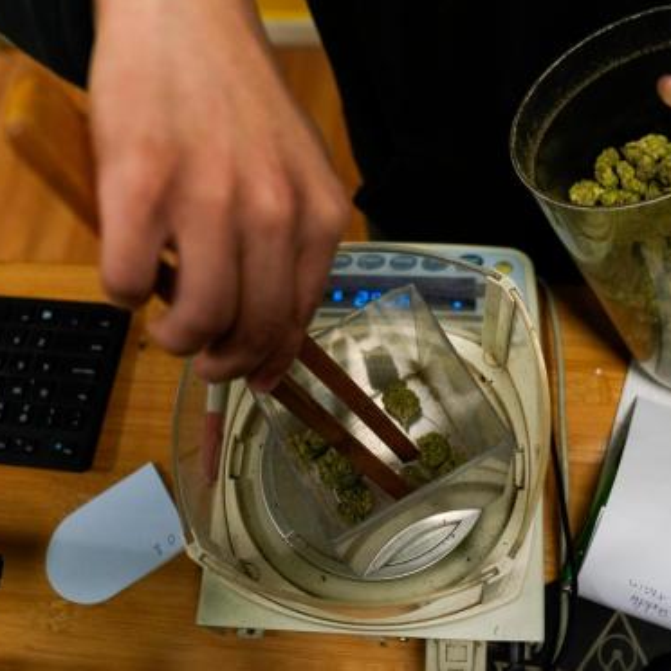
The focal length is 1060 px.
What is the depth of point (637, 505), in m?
0.539
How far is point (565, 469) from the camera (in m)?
0.594
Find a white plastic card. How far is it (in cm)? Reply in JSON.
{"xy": [114, 540], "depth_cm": 60.2}
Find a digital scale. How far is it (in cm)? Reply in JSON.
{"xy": [432, 547], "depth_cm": 51.5}
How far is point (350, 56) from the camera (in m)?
0.664
